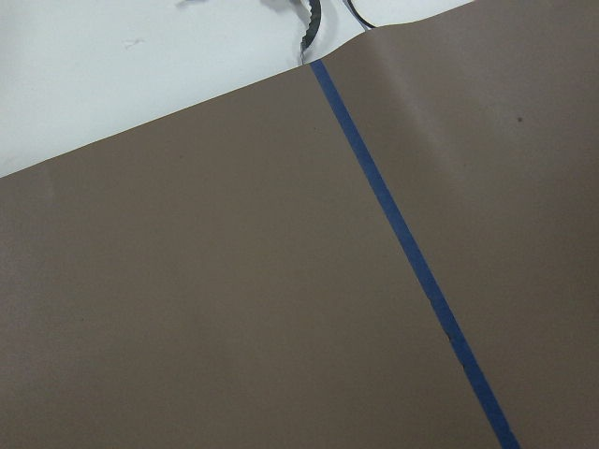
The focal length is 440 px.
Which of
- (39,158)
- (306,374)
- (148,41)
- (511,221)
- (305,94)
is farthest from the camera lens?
(148,41)

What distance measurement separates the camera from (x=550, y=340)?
0.913 ft

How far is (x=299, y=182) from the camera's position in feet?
1.086

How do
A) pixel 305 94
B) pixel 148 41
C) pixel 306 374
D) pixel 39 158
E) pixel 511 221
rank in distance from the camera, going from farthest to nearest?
pixel 148 41 → pixel 39 158 → pixel 305 94 → pixel 511 221 → pixel 306 374

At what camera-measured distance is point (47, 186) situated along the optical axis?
13.75 inches

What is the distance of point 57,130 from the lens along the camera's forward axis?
0.485 metres

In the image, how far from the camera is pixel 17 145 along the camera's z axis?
18.99 inches

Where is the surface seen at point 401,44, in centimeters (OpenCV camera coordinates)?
(8.5, -15.2, 36.3)

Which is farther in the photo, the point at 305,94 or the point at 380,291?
the point at 305,94

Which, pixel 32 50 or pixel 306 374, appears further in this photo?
pixel 32 50

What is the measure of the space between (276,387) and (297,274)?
77mm

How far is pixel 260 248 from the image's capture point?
0.318 meters

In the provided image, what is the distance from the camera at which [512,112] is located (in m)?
0.335

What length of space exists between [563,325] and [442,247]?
90 mm

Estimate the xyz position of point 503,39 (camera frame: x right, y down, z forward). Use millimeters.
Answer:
(167, -155, 358)

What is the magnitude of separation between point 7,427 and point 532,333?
0.355m

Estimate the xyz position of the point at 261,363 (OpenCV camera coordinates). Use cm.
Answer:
(-2.6, 9.1, 29.2)

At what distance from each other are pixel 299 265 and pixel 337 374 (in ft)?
0.257

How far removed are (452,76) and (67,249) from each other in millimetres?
330

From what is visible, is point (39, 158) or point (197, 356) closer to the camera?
point (197, 356)

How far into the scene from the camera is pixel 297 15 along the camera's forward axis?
0.512m

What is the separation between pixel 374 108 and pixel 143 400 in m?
0.273

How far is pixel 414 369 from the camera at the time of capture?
281 mm
